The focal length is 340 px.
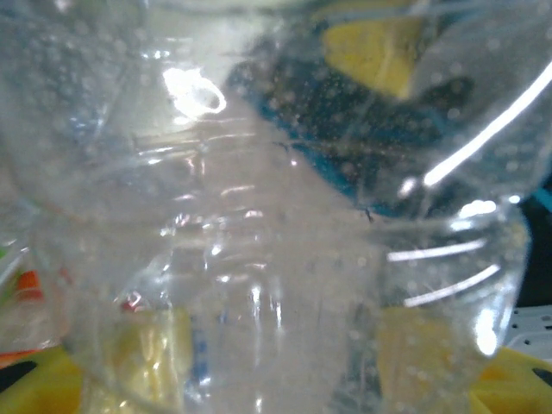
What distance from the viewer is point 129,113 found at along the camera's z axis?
24.0 centimetres

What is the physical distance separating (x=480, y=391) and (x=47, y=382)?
7.5cm

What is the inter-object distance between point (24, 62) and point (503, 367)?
0.294 m

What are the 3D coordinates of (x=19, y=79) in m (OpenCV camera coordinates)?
(-0.174, -0.086, 0.226)

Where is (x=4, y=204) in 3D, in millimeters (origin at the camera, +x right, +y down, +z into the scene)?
(-268, -2, 328)

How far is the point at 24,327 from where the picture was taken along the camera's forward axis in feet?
0.912

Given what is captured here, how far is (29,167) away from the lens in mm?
235

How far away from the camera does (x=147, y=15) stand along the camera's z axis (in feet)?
0.726

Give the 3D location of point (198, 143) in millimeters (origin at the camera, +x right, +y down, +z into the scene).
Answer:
(-55, -45, 240)

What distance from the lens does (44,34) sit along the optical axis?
217 mm

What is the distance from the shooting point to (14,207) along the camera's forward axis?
29.3cm

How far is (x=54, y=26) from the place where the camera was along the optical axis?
21.6 centimetres

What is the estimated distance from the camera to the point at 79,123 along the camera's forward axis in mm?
240

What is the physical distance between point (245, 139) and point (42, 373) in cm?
19.9

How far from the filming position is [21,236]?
27.7 cm
